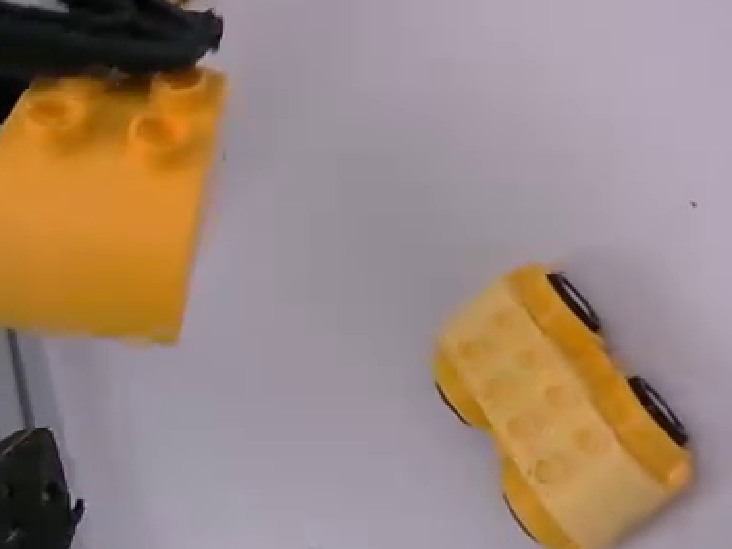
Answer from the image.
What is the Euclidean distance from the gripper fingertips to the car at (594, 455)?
0.156 m
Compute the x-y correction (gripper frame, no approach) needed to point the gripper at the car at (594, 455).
right: 0.049 m; down: 0.104 m
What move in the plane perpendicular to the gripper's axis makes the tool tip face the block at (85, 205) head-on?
left: 0.052 m; up: 0.022 m
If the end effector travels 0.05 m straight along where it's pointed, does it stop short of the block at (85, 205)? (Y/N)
N
